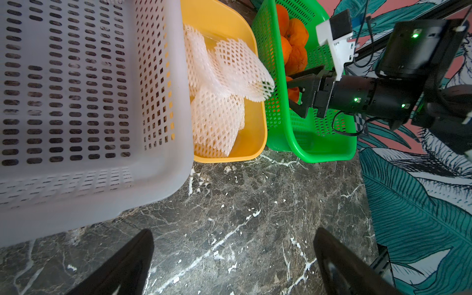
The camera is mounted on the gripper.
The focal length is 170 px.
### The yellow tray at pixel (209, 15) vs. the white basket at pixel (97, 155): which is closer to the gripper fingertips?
the white basket

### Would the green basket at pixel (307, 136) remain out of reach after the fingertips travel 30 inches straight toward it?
no

